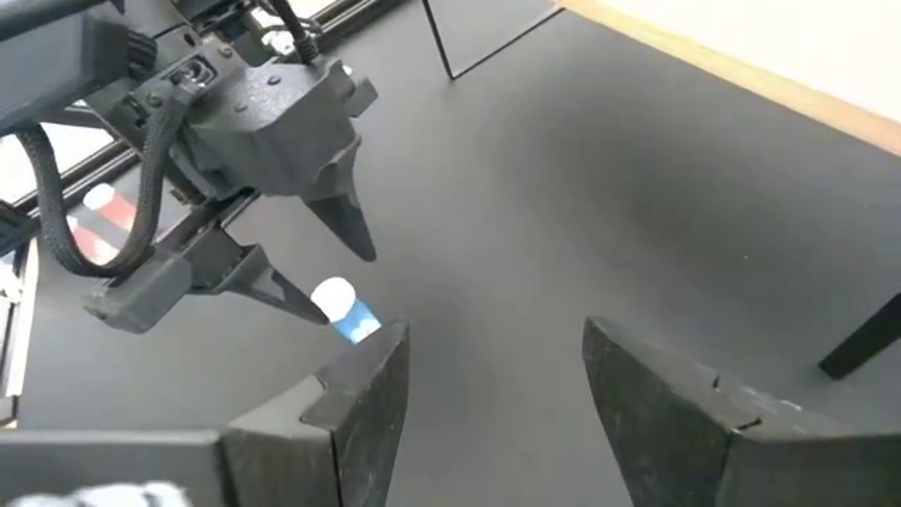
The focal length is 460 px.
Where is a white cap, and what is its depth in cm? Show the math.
Position in the image: (332, 296)
Opposite edges: (322, 309), (350, 285)
Span in the image = sqrt((350 - 322)**2 + (309 - 285)**2) = 37 px
True span ~ 2.3 cm
Depth = focal length * true span / span in the image = 460 * 2.3 / 37 = 28.6 cm
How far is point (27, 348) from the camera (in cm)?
44.6
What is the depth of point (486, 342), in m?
0.297
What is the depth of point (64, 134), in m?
0.667
